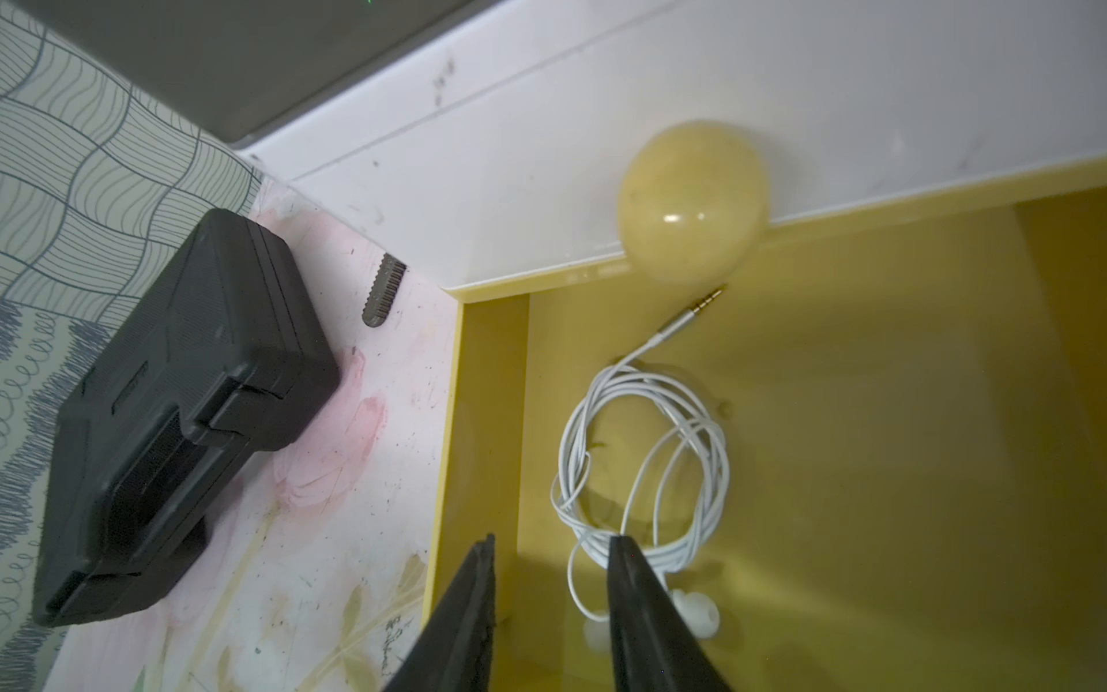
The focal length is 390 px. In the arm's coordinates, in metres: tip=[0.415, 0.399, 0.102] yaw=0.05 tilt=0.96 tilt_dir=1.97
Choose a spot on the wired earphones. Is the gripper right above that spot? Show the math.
Wired earphones: pixel (679, 554)
Spot straight below the gripper: (631, 545)
Offset right in the image ≈ 0.020 m
Offset up in the image ≈ -0.001 m
Image right, in the arm's axes = (cos(yaw), sin(yaw)) = (cos(0.05), sin(0.05)) = (0.999, 0.050)
Image up, in the arm's axes = (-sin(yaw), cos(yaw)) = (-0.050, 0.999)
Move = offset right × image right + offset up × image up = 0.020 × (0.999, 0.050) + (-0.001) × (-0.050, 0.999) = (0.020, 0.000) m
New position = tip + move = (0.415, 0.399) + (0.020, 0.000) = (0.435, 0.399) m
Length of the move = √(0.020² + 0.000²) = 0.02000 m
Lined up (within 0.02 m)? 0.02000 ≥ 0.02, so no
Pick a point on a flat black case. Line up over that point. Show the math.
Flat black case: pixel (179, 413)
Spot straight below the gripper: (631, 545)
Offset right in the image ≈ -0.275 m
Offset up in the image ≈ 0.065 m
Image right, in the arm's axes = (cos(yaw), sin(yaw)) = (cos(0.05), sin(0.05)) = (0.999, 0.050)
Image up, in the arm's axes = (-sin(yaw), cos(yaw)) = (-0.050, 0.999)
Move = offset right × image right + offset up × image up = -0.275 × (0.999, 0.050) + 0.065 × (-0.050, 0.999) = (-0.278, 0.051) m
New position = tip + move = (0.415, 0.399) + (-0.278, 0.051) = (0.137, 0.450) m
Length of the move = √((-0.278)² + 0.051²) = 0.283 m
Lined up already (within 0.02 m)? 0.283 ≥ 0.02, so no
